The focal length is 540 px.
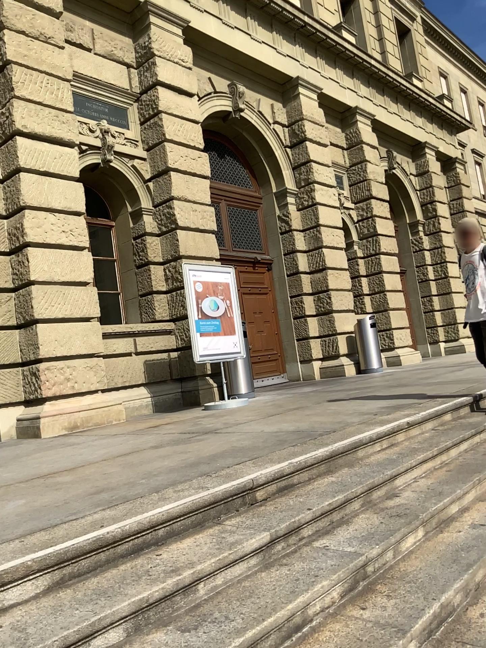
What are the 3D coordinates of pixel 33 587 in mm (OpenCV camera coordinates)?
(-732, 947, 1892)

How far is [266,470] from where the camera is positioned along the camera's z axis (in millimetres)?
3102

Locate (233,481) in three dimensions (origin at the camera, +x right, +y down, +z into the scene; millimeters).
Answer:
(-47, 860, 2832)

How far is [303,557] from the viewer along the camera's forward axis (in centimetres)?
234

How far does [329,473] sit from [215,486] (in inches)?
32.4

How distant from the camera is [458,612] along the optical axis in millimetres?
2146

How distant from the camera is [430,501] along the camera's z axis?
9.64 ft

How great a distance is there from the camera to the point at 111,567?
2.08m

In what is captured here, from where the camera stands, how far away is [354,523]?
2.67m

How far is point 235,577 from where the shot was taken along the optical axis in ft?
7.08

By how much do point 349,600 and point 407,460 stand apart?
1.49 m

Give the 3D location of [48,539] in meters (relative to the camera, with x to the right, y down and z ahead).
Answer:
(-0.73, 0.84, 2.04)

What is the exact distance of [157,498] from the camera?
8.22ft

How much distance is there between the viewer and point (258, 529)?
7.97 feet
